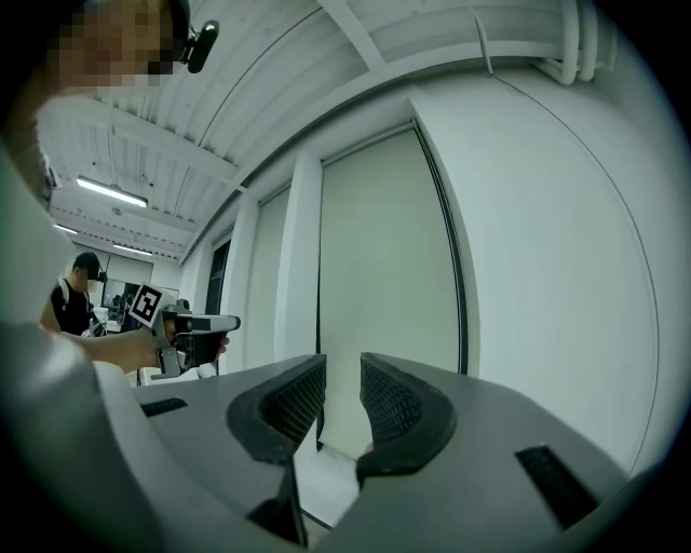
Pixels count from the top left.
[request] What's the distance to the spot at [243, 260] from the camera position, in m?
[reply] about 1.57 m
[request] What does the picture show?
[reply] A fisheye view past two dark, textured gripper jaws in a white room with covered windows, with a person close by on the left holding a device with a square black-and-white marker and another person in a black cap farther back.
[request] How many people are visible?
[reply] Two people are visible.
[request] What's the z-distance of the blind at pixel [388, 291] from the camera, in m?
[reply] about 0.77 m
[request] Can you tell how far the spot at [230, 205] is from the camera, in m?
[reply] about 2.01 m
